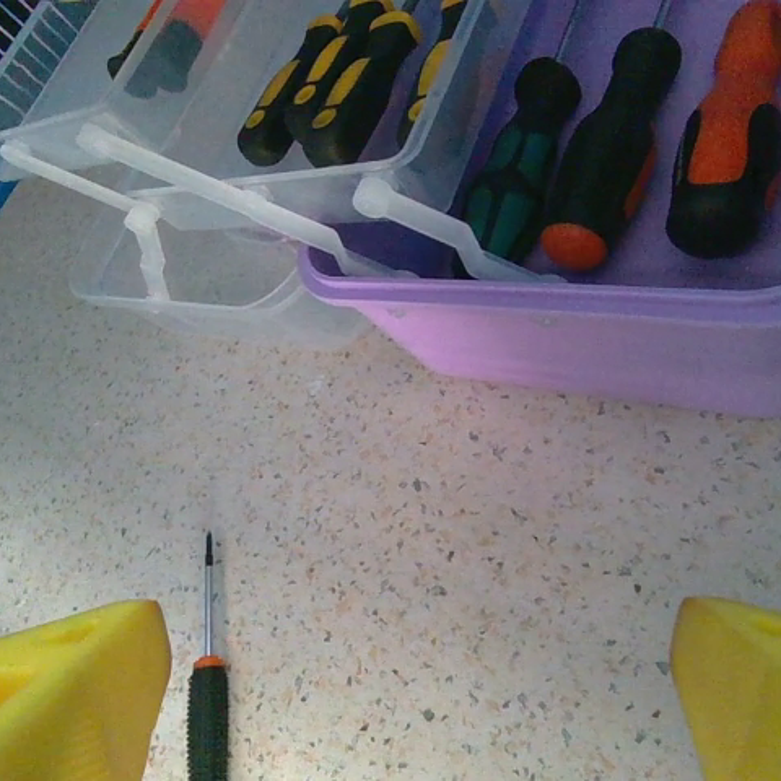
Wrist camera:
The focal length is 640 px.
**Swiping the loose screwdriver at (x=207, y=708) toward the gripper: right or left, from the camera's view?**
right

**If I add a logo on one half, which half keeps it off the loose screwdriver at (x=207, y=708), right or left?**
right

